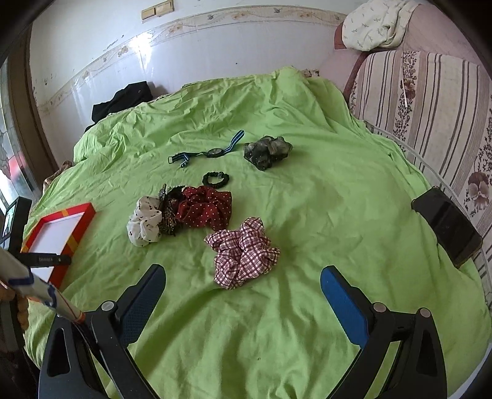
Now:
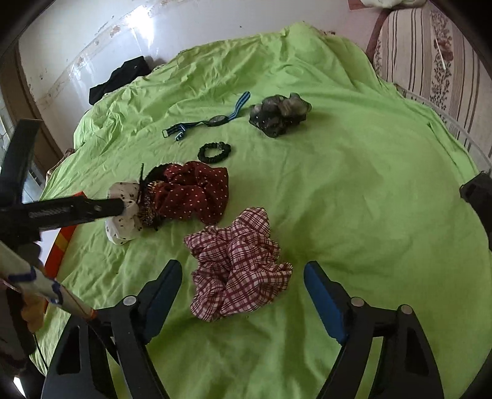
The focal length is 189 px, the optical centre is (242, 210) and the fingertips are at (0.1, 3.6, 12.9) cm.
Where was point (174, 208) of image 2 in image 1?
[194, 218]
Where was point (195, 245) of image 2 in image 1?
[216, 240]
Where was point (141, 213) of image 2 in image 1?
[161, 222]
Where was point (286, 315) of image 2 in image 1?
[278, 281]
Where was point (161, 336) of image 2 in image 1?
[189, 305]
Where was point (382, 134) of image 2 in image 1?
[347, 166]
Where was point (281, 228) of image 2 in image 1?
[270, 232]
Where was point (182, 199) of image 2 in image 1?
[200, 212]
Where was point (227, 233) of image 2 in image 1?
[236, 233]
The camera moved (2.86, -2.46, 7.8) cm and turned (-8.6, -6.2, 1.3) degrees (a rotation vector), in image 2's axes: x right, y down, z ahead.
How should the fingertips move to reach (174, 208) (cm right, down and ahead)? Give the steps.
Same point in image 1: (194, 218)
Lens distortion: small
With the camera's turn undone = (194, 218) rotated by (8.6, 6.2, -1.3) degrees = (215, 190)
Shift in x = 215 - 174 = 41 px
Pixels from centre = 215 - 242 = -27 px
Depth = (focal length * move right - pixels from centre * move ahead) / shift = (189 * 2.86 - (-27) * 7.8) / 41 = (540.54 - (-210.6)) / 41 = 751.14 / 41 = 18.3 cm
Right of the camera ~ -6.9 cm
Down from the camera ~ -0.2 cm
Offset = (right, down, depth) - fingertips = (-6.9, -0.2, 18.3) - (0.1, 3.6, 12.9) = (-7.0, -3.8, 5.4) cm
Between the fingers? no
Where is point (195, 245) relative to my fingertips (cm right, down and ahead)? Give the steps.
Same point in image 1: (216, 240)
Lens distortion: small
With the camera's turn undone = (216, 240) rotated by (8.6, 6.2, -1.3) degrees = (237, 212)
Shift in x = 237 - 195 = 42 px
Pixels from centre = 237 - 242 = -5 px
Depth = (focal length * move right - pixels from centre * move ahead) / shift = (189 * 2.86 - (-5) * 7.8) / 42 = (540.54 - (-39)) / 42 = 579.54 / 42 = 13.8 cm
Right of the camera ~ -3.6 cm
Down from the camera ~ 2.7 cm
Offset = (right, down, depth) - fingertips = (-3.6, 2.7, 13.8) - (0.1, 3.6, 12.9) = (-3.7, -0.9, 0.9) cm
Between the fingers? maybe
